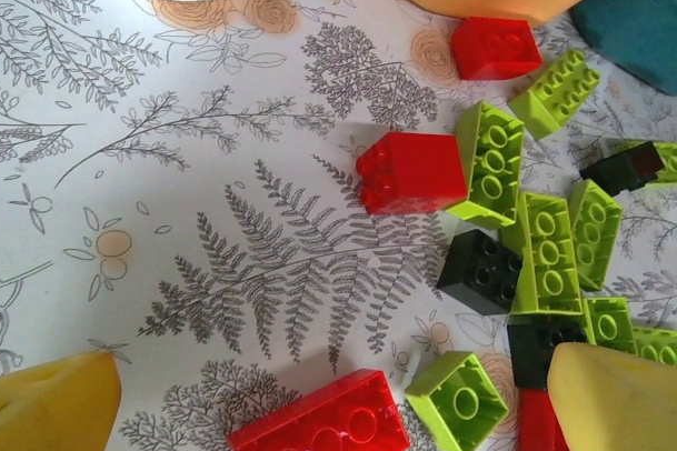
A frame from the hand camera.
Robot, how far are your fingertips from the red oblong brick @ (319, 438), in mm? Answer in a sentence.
The gap between the jaw tips and the red oblong brick @ (319, 438) is about 85 millimetres.

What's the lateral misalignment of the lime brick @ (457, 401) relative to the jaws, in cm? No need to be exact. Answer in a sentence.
Compared with the fingertips, the lime brick @ (457, 401) sits off to the side by 6 centimetres to the right.

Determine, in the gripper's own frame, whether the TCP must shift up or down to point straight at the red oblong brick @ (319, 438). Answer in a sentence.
In the tool frame, pointing straight at the red oblong brick @ (319, 438) requires the gripper to move down.

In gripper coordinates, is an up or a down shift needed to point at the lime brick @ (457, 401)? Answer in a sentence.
To aim directly at the lime brick @ (457, 401), the end effector must shift, in its own frame, down.

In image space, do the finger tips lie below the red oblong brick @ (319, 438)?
No.

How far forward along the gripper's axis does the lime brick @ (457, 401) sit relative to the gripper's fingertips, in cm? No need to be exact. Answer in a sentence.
For the fingertips to be even with the lime brick @ (457, 401), the arm must advance 7 centimetres.

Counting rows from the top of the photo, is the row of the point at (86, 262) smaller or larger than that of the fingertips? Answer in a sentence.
The row number is smaller for the point at (86, 262).

